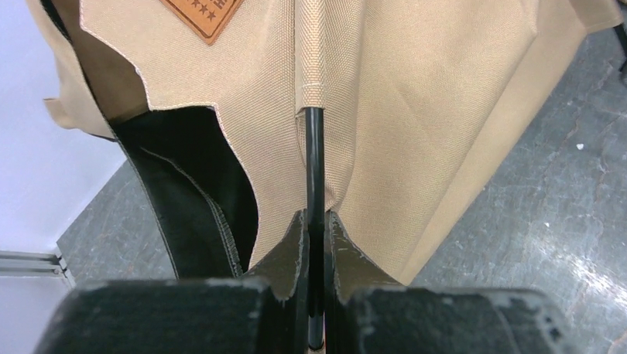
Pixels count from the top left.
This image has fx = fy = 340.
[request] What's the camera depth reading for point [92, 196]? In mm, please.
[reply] 634 mm
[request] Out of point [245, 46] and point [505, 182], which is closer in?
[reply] Point [245, 46]
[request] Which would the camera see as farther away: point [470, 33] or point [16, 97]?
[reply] Point [16, 97]
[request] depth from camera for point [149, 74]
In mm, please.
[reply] 145 mm
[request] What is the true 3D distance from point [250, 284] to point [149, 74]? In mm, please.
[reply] 139 mm
